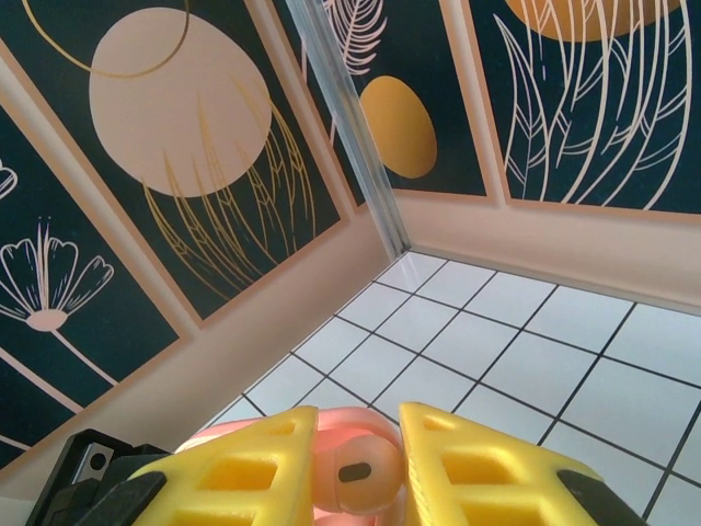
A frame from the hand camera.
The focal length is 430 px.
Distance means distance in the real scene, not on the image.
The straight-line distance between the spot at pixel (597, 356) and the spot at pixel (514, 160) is 0.27 meters.
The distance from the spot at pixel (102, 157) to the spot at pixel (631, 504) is 0.70 meters.
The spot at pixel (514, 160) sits 0.59 meters from the camera.
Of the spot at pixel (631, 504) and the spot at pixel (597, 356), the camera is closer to the spot at pixel (631, 504).
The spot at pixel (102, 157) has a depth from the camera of 0.57 meters.
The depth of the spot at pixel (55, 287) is 0.56 meters.
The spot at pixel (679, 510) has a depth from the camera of 0.35 meters.
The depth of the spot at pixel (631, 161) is 0.48 meters.
